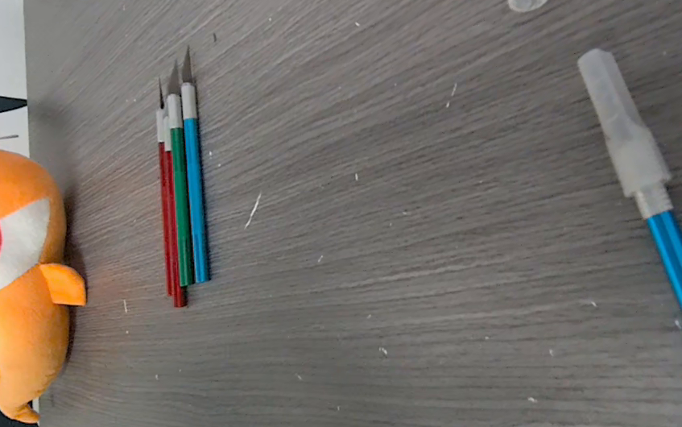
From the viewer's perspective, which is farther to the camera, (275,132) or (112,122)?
(112,122)

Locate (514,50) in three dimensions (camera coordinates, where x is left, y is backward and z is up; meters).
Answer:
(-0.061, -0.180, 0.053)

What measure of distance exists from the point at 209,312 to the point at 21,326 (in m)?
0.247

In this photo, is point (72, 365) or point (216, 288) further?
point (72, 365)

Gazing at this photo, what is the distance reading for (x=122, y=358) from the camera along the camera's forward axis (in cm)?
44.8

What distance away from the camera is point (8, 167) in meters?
0.504

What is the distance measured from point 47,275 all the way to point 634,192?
1.634ft

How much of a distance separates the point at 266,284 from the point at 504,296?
148 mm

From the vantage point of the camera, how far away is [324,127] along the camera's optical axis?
0.260 m

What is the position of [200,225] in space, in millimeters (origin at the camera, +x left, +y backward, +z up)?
(83, -344, -7)

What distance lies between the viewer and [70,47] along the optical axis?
0.556m

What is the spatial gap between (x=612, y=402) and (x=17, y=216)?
0.486 meters

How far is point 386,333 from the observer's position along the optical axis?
0.744 feet

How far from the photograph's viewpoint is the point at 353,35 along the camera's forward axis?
0.802 feet

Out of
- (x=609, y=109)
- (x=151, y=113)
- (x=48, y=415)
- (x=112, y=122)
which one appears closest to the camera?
(x=609, y=109)

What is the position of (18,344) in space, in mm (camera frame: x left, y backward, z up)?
(269, -505, -103)

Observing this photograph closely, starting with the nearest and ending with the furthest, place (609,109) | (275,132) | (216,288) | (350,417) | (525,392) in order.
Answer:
(609,109)
(525,392)
(350,417)
(275,132)
(216,288)

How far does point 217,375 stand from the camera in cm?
33.7

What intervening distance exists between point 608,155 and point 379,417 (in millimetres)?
138

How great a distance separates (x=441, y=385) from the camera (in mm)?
204

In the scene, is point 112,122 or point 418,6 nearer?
point 418,6

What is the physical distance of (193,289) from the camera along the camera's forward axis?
0.360m

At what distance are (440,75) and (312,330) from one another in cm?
12.9
